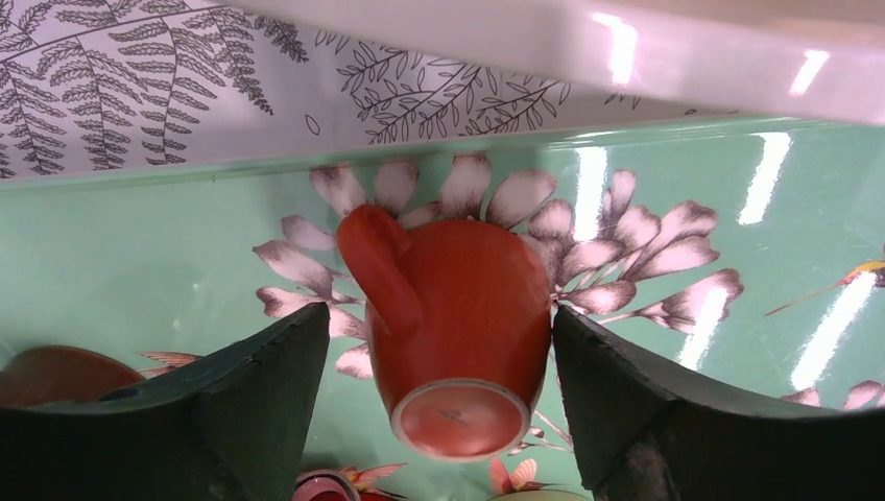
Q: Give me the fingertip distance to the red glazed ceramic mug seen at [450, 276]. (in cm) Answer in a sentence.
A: Measured at the fingertips, my distance to the red glazed ceramic mug seen at [450, 276] is 2.5 cm.
